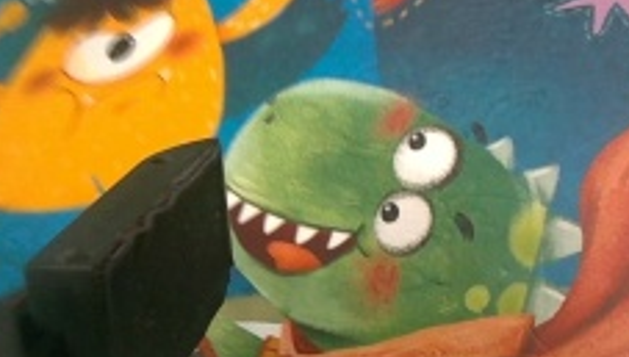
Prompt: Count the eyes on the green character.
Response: Two eyes.

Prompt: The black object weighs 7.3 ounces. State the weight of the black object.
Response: The black object weighs 7.3 ounces.

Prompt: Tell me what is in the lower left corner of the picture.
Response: It is a black, angular object with a matte surface.

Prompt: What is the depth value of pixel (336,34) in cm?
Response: ~12.8 cm

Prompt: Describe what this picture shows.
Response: A black object sits in front of a colourful cartoon illustration of a smiling green dinosaur and an orange one-eyed monster.

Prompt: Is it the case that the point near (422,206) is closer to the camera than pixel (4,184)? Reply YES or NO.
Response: YES

